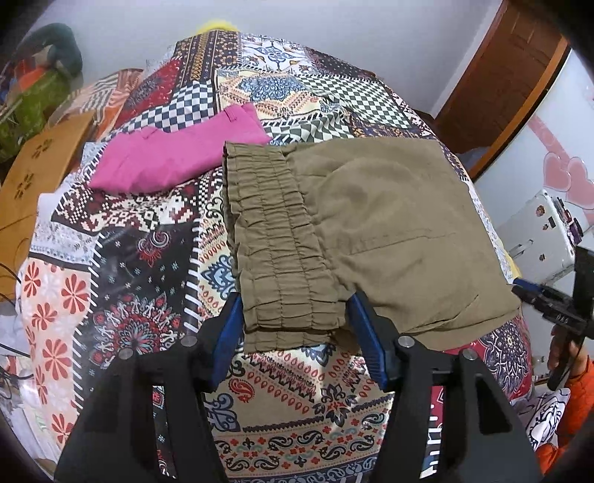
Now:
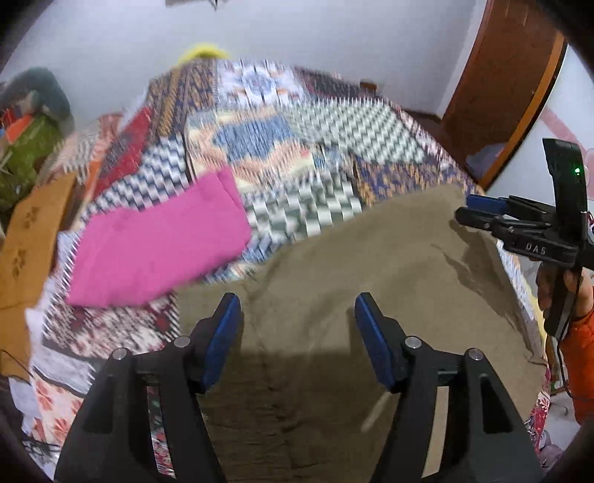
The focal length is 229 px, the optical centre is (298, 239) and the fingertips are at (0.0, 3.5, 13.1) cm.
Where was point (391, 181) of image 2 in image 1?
[379, 132]
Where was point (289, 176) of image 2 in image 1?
[300, 113]
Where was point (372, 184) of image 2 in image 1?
[363, 131]
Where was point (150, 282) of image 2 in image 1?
[176, 171]
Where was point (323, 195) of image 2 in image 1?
[327, 126]
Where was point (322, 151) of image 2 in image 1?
[326, 102]
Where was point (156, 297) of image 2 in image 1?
[180, 181]
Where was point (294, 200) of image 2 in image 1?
[304, 126]
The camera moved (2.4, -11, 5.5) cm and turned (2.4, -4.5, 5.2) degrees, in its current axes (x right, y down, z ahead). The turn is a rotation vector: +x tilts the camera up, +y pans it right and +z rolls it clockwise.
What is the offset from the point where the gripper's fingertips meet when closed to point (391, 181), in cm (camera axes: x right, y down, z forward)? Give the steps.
Match in image 1: (379, 132)
Lens distortion: too large to triangulate
Depth ≈ 30.5 cm
Right of the camera ≈ 13.5 cm
Down from the camera ≈ -8.4 cm
From the fingertips = (right, down, depth) − fingertips = (13.5, -8.4, 30.5) − (0.0, 3.5, 13.1) = (13.5, -11.9, 17.4) cm
Between the fingers? no
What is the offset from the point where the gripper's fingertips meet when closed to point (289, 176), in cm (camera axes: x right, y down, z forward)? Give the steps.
Match in image 1: (300, 113)
Lens distortion: too large to triangulate
Depth ≈ 28.1 cm
Right of the camera ≈ -1.1 cm
Down from the camera ≈ -7.9 cm
From the fingertips = (right, down, depth) − fingertips = (-1.1, -7.9, 28.1) − (0.0, 3.5, 13.1) = (-1.1, -11.4, 15.0) cm
Between the fingers? no
